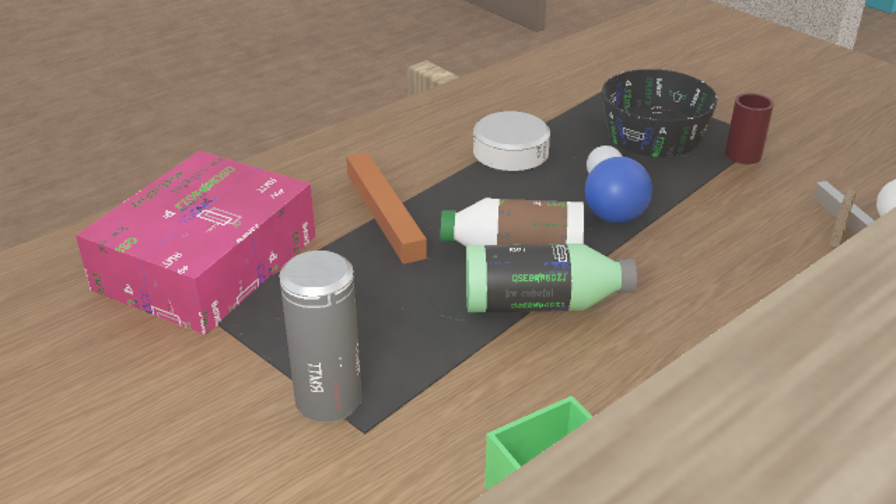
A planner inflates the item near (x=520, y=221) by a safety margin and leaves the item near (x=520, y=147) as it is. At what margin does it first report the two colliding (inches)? 5
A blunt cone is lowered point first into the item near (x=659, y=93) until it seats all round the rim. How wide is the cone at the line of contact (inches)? 5
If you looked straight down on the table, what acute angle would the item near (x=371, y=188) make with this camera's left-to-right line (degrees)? 68
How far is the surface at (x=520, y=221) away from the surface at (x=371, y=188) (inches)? 7
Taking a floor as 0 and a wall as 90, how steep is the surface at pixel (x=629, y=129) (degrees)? 78
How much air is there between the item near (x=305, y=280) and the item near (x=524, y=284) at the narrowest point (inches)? 5
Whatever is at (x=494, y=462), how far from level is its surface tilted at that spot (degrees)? 90
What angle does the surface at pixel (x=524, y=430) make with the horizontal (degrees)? 89
